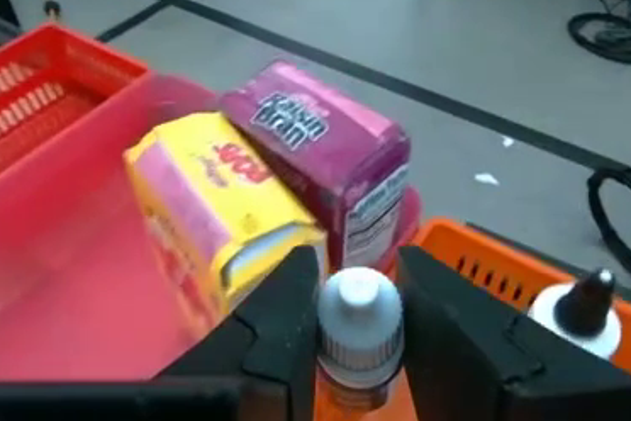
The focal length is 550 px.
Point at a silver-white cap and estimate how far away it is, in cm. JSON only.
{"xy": [358, 325], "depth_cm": 9.1}
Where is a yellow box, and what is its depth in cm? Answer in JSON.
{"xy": [209, 206], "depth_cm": 17.4}
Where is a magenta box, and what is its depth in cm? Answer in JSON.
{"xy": [323, 146], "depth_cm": 19.7}
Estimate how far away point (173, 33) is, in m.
2.069
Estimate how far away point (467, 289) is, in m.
0.084
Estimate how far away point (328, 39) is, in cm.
199.6
